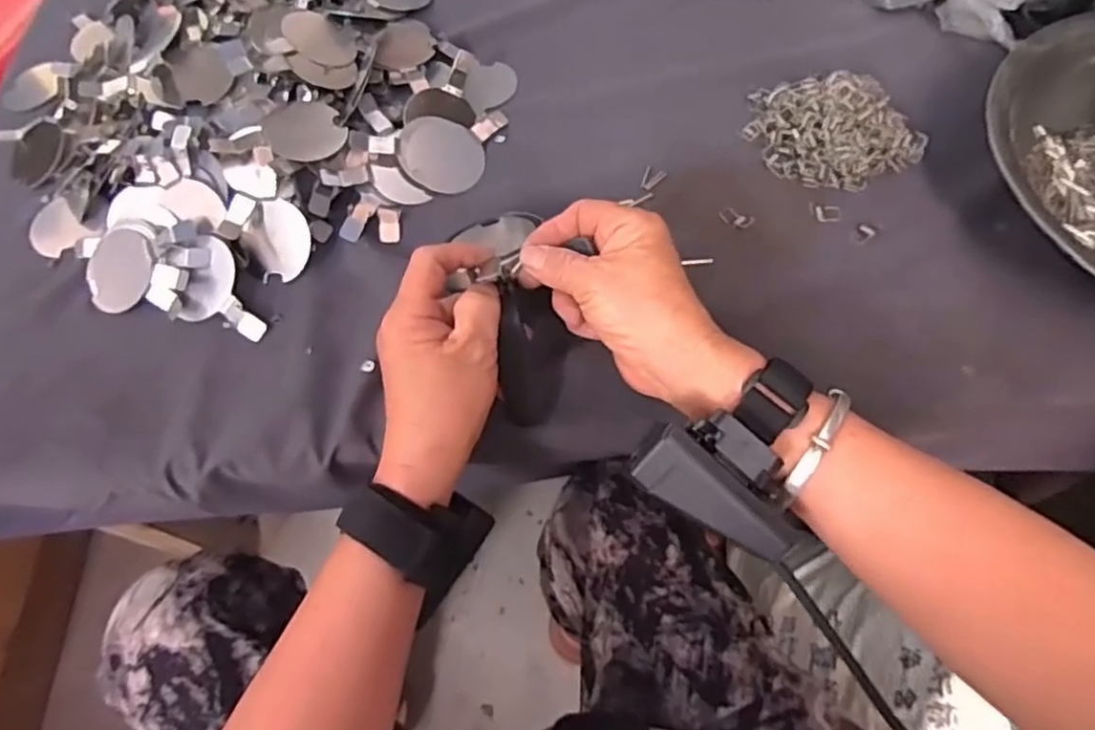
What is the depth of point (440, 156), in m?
0.487
